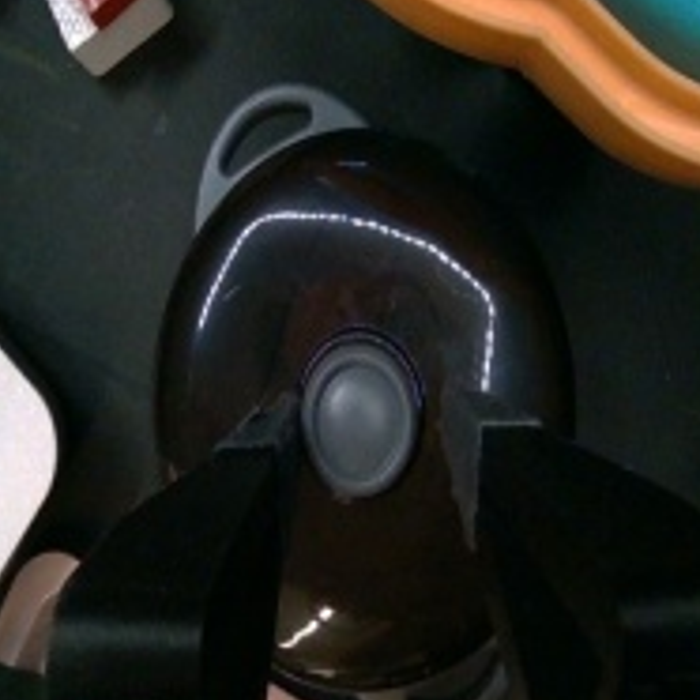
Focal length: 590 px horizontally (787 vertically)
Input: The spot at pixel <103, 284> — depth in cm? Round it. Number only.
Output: 23
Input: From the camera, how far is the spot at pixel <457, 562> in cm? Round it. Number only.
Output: 15
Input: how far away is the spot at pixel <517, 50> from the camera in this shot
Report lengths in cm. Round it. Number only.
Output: 11
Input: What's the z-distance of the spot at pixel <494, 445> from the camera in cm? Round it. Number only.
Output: 11
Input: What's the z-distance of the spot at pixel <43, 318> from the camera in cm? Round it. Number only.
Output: 23
